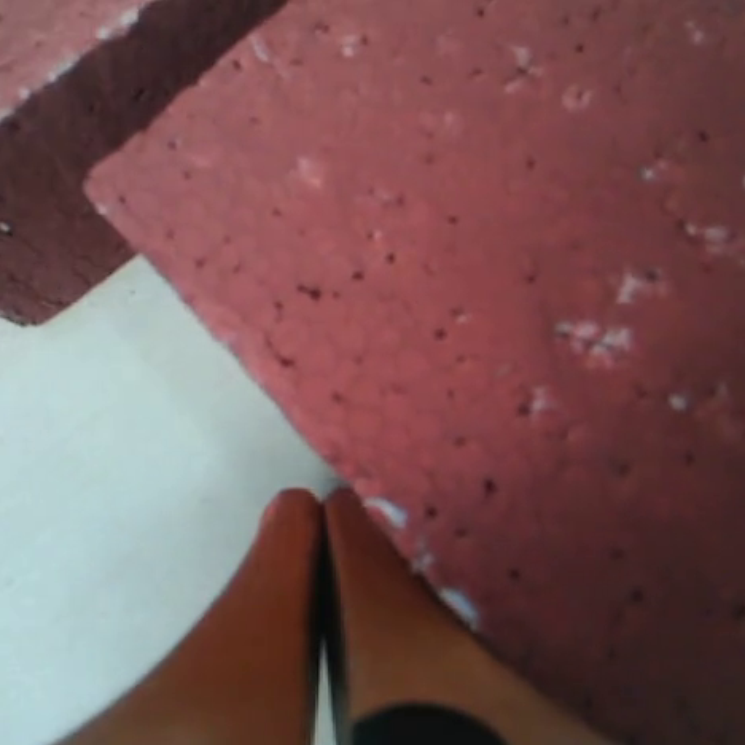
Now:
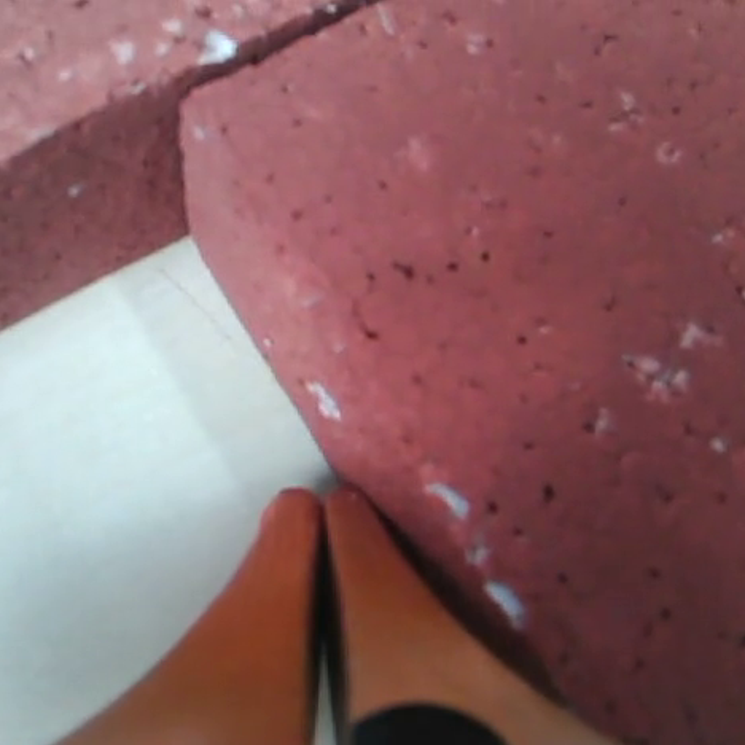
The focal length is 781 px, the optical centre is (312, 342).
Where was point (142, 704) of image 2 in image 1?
on the gripper
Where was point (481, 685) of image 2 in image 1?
on the gripper
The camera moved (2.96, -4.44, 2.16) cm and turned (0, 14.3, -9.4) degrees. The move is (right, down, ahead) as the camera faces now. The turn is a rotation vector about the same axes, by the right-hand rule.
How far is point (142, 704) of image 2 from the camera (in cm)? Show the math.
Same point in image 1: it moves with the camera, so can't triangulate
Estimated depth ≈ 6.6 cm
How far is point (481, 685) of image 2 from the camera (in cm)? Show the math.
Same point in image 1: it moves with the camera, so can't triangulate
Estimated depth ≈ 6.8 cm
